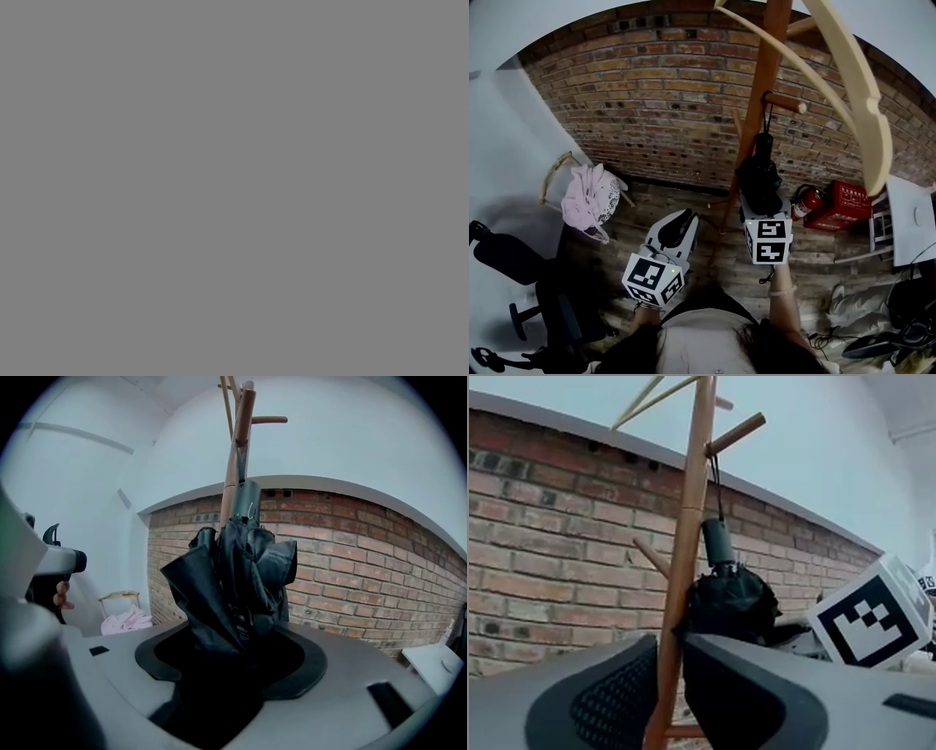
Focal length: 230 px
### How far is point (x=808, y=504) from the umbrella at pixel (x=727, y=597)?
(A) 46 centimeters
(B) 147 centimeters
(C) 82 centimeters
(C) 82 centimeters

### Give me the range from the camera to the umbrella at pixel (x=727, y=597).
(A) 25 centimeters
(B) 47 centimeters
(A) 25 centimeters

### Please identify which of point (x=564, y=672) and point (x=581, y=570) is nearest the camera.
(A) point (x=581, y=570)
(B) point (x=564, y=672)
(B) point (x=564, y=672)

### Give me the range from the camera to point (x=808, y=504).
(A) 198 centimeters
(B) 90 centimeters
(B) 90 centimeters

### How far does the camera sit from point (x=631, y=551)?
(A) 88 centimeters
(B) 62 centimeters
(B) 62 centimeters

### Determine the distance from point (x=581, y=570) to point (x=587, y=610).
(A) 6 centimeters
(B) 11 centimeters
(B) 11 centimeters

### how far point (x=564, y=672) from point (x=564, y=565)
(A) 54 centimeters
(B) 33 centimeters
(A) 54 centimeters

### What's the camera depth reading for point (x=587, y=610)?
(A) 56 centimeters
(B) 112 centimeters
(A) 56 centimeters

